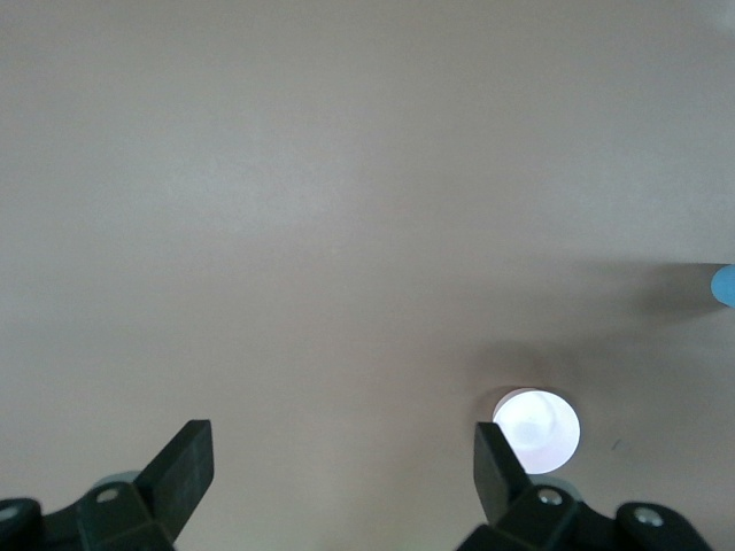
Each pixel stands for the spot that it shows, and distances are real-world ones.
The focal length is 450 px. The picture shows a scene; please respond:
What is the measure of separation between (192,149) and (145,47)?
0.155m

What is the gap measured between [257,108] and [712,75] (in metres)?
0.607

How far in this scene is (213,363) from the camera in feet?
2.170

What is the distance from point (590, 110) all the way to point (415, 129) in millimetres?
236

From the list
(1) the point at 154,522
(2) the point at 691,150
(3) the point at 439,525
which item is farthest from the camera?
(3) the point at 439,525

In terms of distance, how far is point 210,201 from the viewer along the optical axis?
637mm

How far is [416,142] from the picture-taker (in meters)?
0.611

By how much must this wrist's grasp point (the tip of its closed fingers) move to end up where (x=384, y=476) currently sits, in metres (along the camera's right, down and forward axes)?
(0.030, 0.232, 0.499)

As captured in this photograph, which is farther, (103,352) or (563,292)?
(103,352)

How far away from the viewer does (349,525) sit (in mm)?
674

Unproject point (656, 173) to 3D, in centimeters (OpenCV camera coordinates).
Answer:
(38.5, -14.4, 59.6)

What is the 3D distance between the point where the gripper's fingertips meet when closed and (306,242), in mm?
491

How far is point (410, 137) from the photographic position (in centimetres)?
61.1

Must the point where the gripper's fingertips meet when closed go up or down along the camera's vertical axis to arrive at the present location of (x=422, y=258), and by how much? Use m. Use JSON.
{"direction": "up", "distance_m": 0.093}

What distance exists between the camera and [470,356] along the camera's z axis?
63.7 centimetres

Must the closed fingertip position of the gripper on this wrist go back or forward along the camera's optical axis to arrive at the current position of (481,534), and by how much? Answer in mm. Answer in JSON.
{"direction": "back", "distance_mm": 77}

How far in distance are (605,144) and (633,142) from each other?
0.036m

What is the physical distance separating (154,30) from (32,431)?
0.632m

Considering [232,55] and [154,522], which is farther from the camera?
[232,55]

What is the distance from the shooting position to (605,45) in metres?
0.583

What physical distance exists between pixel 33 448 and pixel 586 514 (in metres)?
0.853

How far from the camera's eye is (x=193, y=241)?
64.4 cm

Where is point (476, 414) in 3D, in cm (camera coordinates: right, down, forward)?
(15.2, 19.6, 64.5)

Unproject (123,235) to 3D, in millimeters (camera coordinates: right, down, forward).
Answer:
(-364, -66, 650)

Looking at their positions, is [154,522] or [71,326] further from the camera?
[71,326]

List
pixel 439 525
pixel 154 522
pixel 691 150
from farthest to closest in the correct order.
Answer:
pixel 439 525 > pixel 691 150 > pixel 154 522

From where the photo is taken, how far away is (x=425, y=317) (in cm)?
63.5
